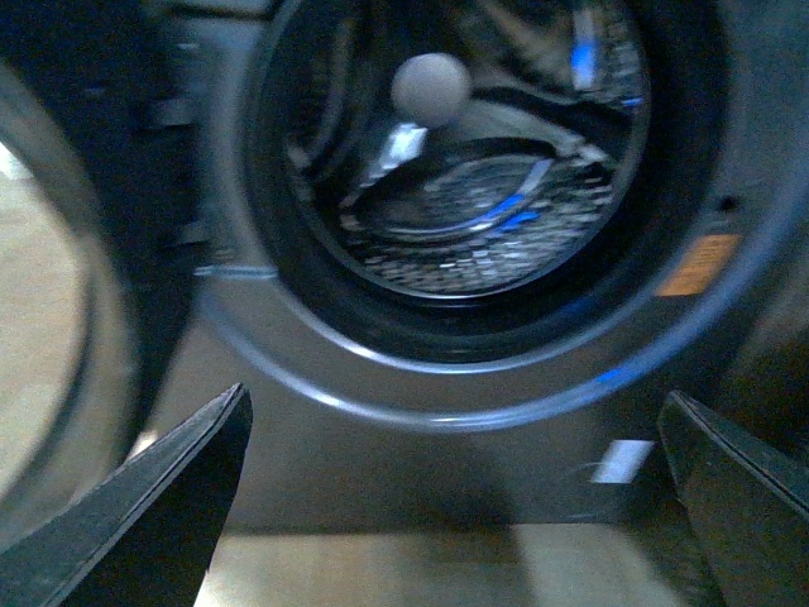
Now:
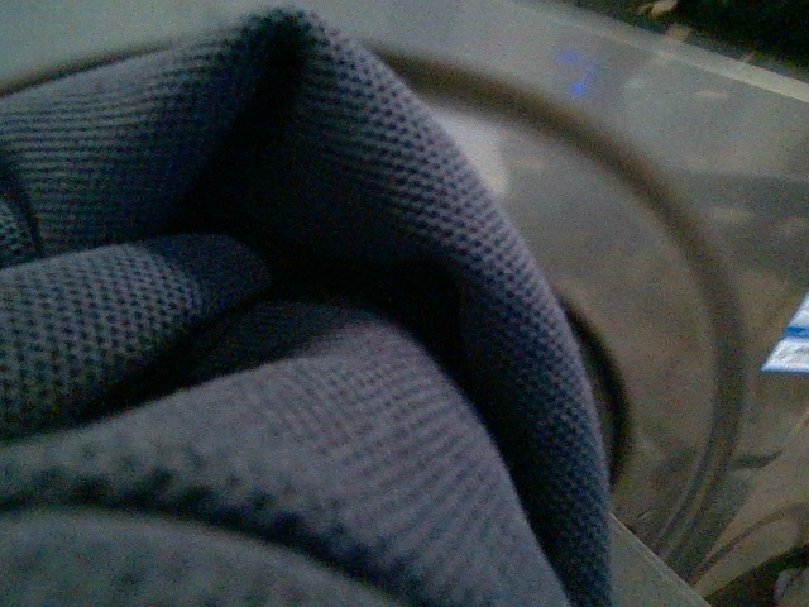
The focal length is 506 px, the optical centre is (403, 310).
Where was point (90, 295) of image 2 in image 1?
out of view
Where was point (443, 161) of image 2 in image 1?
out of view
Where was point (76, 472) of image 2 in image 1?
out of view
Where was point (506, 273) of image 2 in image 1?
out of view
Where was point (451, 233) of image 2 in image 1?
out of view
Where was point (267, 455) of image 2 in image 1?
out of view
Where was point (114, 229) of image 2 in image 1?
out of view
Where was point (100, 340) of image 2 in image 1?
out of view
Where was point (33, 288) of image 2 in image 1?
out of view
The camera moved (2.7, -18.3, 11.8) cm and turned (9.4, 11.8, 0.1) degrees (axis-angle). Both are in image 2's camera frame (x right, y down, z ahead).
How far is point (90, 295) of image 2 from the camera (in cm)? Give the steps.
Same point in image 1: out of view, so can't triangulate
Depth by eye ~ 5.4 cm
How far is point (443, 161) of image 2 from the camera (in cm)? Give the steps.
Same point in image 1: out of view, so can't triangulate
Depth by eye ~ 5.8 cm
